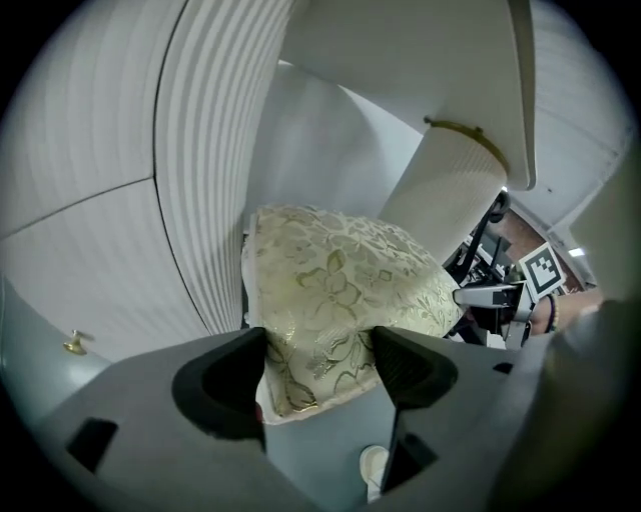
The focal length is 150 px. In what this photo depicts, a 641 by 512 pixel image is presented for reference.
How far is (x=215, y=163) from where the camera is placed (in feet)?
0.326

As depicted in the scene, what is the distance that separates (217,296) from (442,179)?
0.523 meters

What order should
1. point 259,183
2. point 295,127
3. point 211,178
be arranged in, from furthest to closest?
1. point 259,183
2. point 295,127
3. point 211,178

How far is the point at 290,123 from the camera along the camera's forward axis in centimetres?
38.7

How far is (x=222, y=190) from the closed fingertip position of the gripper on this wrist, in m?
0.160

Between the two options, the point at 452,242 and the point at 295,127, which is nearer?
the point at 452,242

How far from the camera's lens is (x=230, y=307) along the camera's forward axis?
0.871 ft

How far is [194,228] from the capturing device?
0.353ft

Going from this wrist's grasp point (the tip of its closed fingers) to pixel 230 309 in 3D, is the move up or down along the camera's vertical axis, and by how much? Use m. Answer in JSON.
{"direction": "down", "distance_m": 0.058}

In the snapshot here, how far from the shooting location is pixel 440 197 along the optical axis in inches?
11.96

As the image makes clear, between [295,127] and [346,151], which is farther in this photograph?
[346,151]

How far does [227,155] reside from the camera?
0.366 feet

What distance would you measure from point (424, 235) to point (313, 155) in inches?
17.96

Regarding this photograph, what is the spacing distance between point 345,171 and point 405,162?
0.342 m

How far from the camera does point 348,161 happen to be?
1.807 feet

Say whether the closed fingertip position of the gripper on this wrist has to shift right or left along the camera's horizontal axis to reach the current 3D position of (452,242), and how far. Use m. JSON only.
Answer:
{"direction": "right", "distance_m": 0.367}

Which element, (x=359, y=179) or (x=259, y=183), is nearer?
(x=259, y=183)

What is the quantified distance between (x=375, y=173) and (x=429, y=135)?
34.0cm

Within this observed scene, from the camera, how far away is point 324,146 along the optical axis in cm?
47.9

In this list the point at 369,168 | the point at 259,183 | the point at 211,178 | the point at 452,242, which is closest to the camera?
the point at 211,178

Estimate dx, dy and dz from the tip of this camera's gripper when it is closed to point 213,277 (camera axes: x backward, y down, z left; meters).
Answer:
(-0.059, -0.023, 0.146)

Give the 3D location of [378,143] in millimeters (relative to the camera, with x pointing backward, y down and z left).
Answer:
(-524, -465, -238)

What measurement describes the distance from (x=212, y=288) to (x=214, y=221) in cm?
9.7

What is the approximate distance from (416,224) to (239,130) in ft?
1.385

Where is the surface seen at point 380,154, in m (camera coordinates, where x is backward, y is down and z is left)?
(-0.565, -0.440, -0.259)

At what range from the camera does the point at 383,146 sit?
54.0cm

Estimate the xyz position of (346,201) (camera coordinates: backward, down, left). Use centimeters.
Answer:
(-69.5, -25.5, -12.0)
